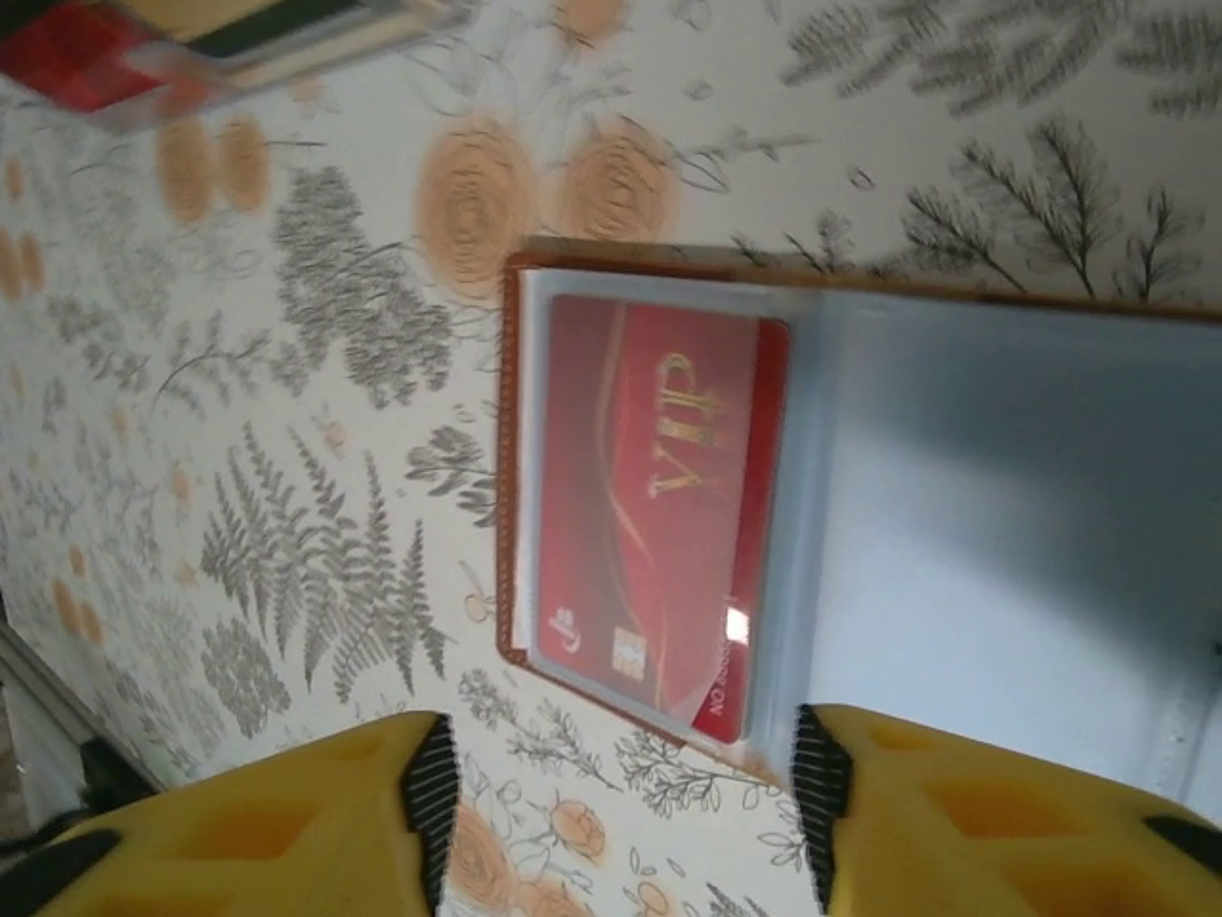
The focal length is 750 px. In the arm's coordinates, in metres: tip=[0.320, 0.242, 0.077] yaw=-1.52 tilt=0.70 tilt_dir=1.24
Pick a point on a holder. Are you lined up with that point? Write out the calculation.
Holder: pixel (993, 497)
Going straight down, the gripper lands at: (800, 609)
Gap right in the picture ~ 0.029 m
Gap up in the picture ~ 0.026 m
Picture right, in the arm's axes = (cos(yaw), sin(yaw)) = (cos(-1.52), sin(-1.52)) = (0.051, -0.999)
Picture up, in the arm's axes = (-sin(yaw), cos(yaw)) = (0.999, 0.051)
Move = gap right * picture right + gap up * picture up = 0.029 * (0.051, -0.999) + 0.026 * (0.999, 0.051) = (0.027, -0.028) m
New position = tip + move = (0.320, 0.242) + (0.027, -0.028) = (0.347, 0.214) m
Distance to move = sqrt(0.027**2 + (-0.028)**2) = 0.039 m
Lined up (within 0.02 m)? 0.039 >= 0.02, so no
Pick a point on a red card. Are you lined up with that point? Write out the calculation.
Red card: pixel (659, 516)
Going straight down, the gripper lands at: (800, 609)
Gap right in the picture ~ -0.031 m
Gap up in the picture ~ 0.013 m
Picture right, in the arm's axes = (cos(yaw), sin(yaw)) = (cos(-1.52), sin(-1.52)) = (0.051, -0.999)
Picture up, in the arm's axes = (-sin(yaw), cos(yaw)) = (0.999, 0.051)
Move = gap right * picture right + gap up * picture up = -0.031 * (0.051, -0.999) + 0.013 * (0.999, 0.051) = (0.011, 0.032) m
New position = tip + move = (0.320, 0.242) + (0.011, 0.032) = (0.331, 0.274) m
Distance to move = sqrt(0.011**2 + 0.032**2) = 0.034 m
Lined up (within 0.02 m)? 0.034 >= 0.02, so no
